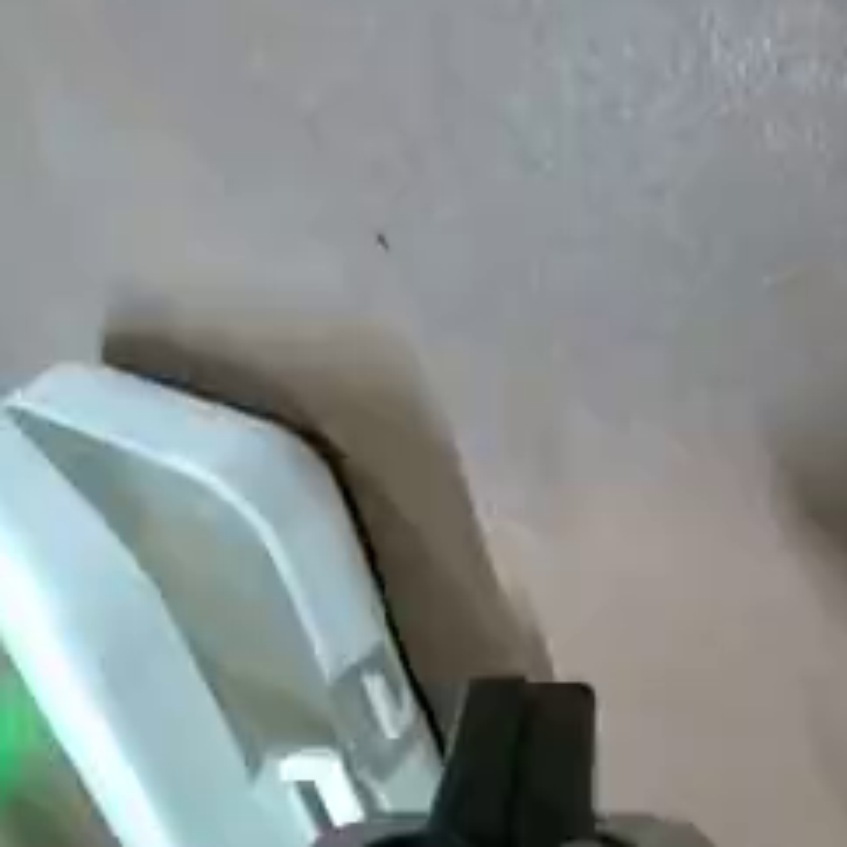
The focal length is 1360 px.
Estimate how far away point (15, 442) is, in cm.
21.9
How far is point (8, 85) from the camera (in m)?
0.215
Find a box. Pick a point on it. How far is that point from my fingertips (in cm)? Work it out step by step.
Where the fingertips would meet: at (539, 743), depth: about 15.6 cm
Box: at (190, 596), depth: about 20.1 cm
Forward = object depth - fingertip depth = 20.1 - 15.6 = 4.5 cm
Right of the fingertips: about -5.4 cm
Down from the fingertips: about -0.6 cm
Distance = sqrt(forward^2 + right^2 + down^2) = sqrt(4.5^2 + (-5.4)^2 + (-0.6)^2) = 7.1 cm
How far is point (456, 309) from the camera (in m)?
0.178
